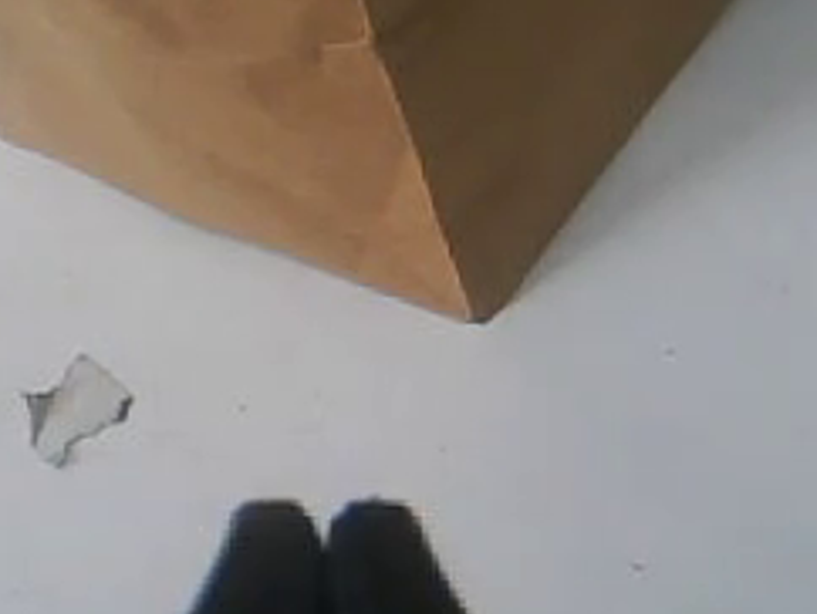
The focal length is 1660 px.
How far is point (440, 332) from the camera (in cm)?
31.2
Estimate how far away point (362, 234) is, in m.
0.303
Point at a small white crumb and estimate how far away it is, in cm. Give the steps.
Pixel: (75, 406)
Edge pixels: (29, 440), (112, 378)
Span in pixels = √((112 - 29)² + (440 - 378)²) = 104 px
Actual span ≈ 2.0 cm
Distance from the camera = focal length · actual span / span in pixels = 1660 · 2.0 / 104 = 31.9 cm
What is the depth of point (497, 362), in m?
0.304
